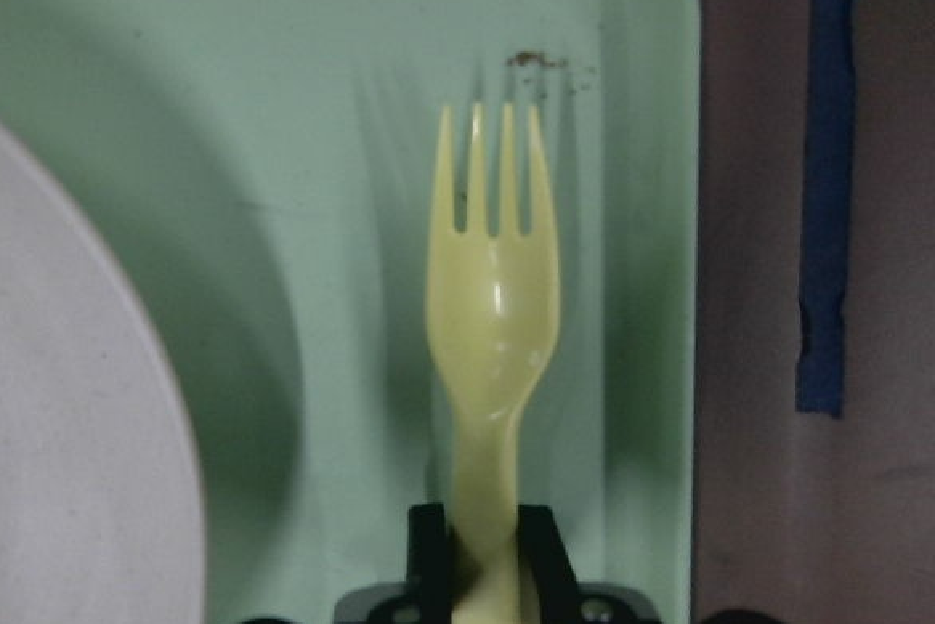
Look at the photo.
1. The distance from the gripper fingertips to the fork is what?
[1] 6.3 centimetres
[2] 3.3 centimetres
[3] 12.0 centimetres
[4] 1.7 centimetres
1
